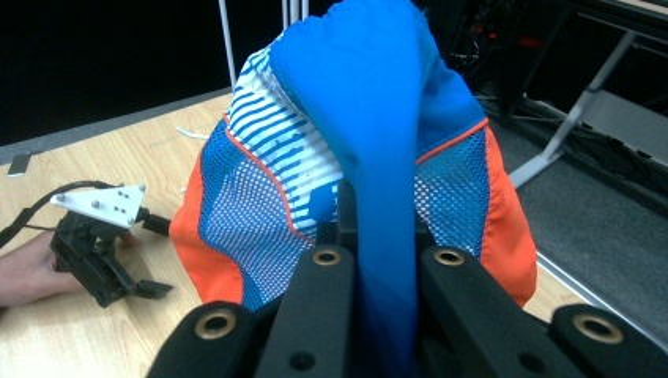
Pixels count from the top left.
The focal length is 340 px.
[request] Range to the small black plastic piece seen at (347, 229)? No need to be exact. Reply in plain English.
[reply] Depth: 100 mm.
